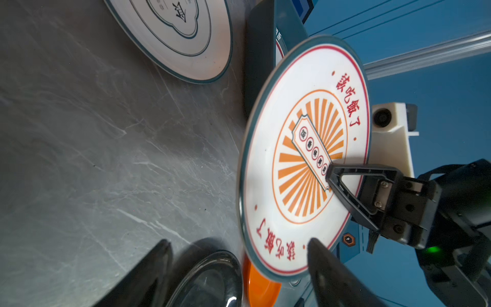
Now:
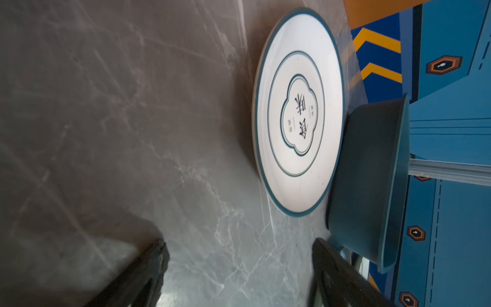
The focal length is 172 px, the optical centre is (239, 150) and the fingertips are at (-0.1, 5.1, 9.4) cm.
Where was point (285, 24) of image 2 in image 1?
out of view
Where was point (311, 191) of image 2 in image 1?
[207, 70]
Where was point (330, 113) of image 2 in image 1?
[213, 5]
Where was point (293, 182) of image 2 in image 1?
[182, 58]
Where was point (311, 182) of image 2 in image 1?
[205, 64]
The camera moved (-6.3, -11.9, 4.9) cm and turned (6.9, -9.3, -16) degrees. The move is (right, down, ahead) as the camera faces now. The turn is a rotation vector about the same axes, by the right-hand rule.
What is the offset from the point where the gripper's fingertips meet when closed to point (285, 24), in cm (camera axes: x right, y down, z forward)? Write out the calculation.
Same point in image 1: out of view, so can't triangulate
Depth by eye ≈ 13.2 cm
Right of the camera ≈ 3.5 cm
Down from the camera ≈ -9.1 cm
From the fingertips = (right, down, depth) − fingertips = (3.5, -9.1, 13.2) − (-0.1, 5.1, 9.4) = (3.6, -14.2, 3.8) cm
Would closing now pinch that exact spot? no
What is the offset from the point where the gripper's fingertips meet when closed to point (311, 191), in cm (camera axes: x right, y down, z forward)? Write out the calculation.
Same point in image 1: (207, 70)
Lens distortion: small, but non-square pixels can throw off triangulation
Depth by eye ≈ 19.7 cm
Right of the camera ≈ 8.3 cm
Down from the camera ≈ 4.4 cm
From the fingertips = (right, down, depth) − fingertips = (8.3, 4.4, 19.7) − (-0.1, 5.1, 9.4) = (8.4, -0.7, 10.3) cm
Would closing now pinch that exact spot? no
